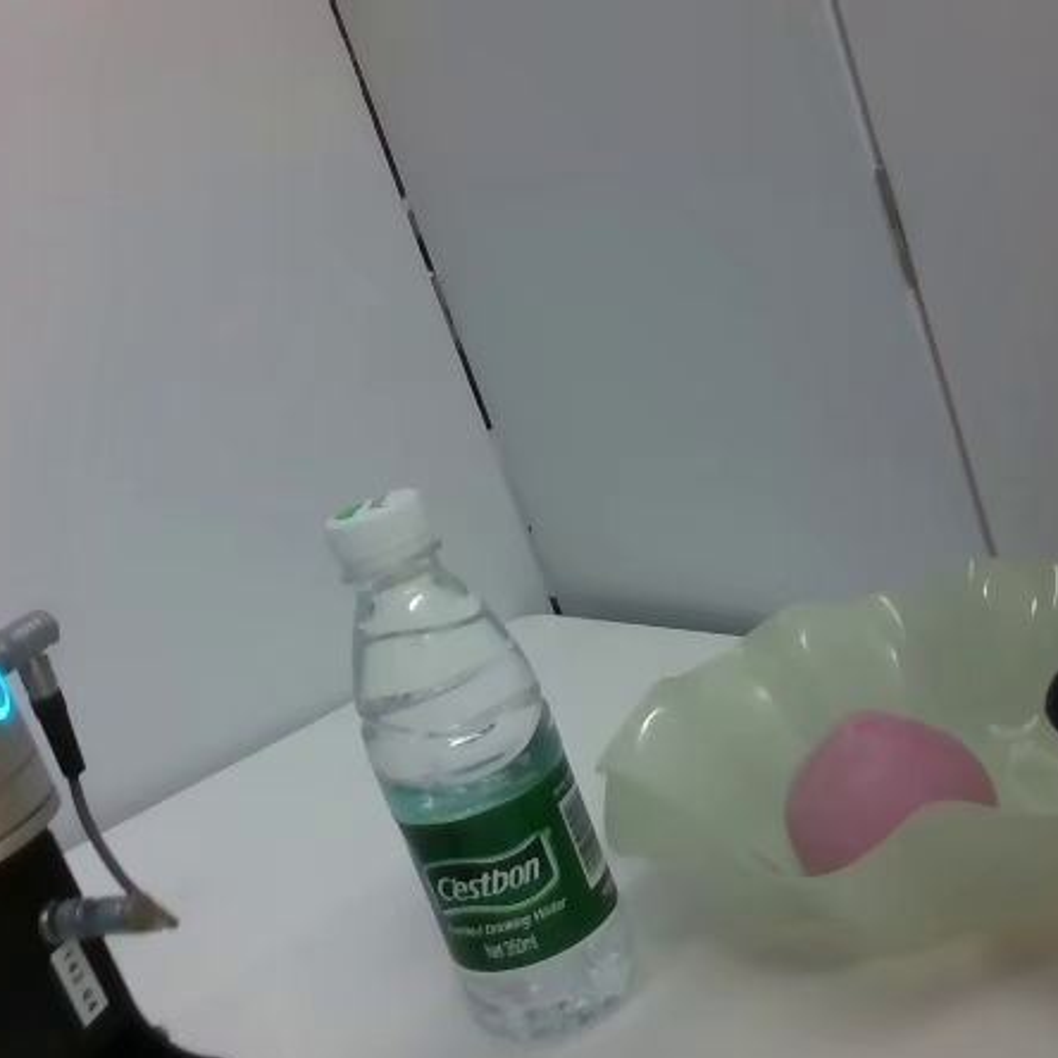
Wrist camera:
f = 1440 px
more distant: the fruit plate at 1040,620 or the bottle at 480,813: fruit plate
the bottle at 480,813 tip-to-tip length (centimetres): 18
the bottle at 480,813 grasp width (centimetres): 6
